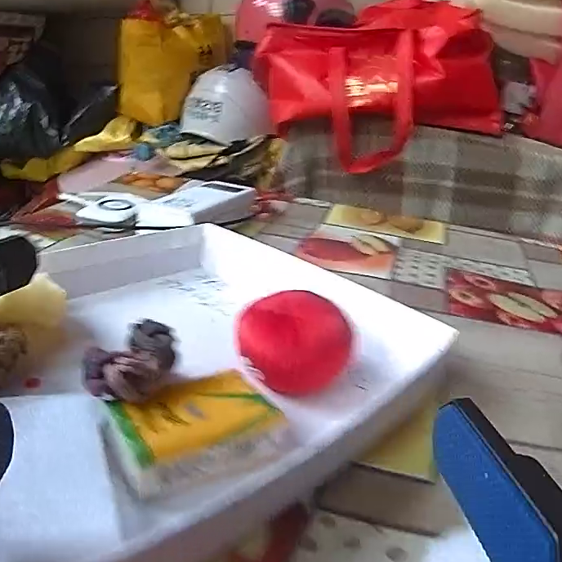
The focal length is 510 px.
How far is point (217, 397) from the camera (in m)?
0.231
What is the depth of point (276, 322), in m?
0.276
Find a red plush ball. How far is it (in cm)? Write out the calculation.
Position in the image: (293, 337)
Opposite edges: (258, 300), (333, 379)
Size in pixels = sqrt((333 - 258)^2 + (379 - 300)^2) = 109 px
Actual size: about 6.2 cm
Distance = focal length * actual size / size in pixels = 510 * 6.2 / 109 = 29.0 cm
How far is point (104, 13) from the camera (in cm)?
113.2
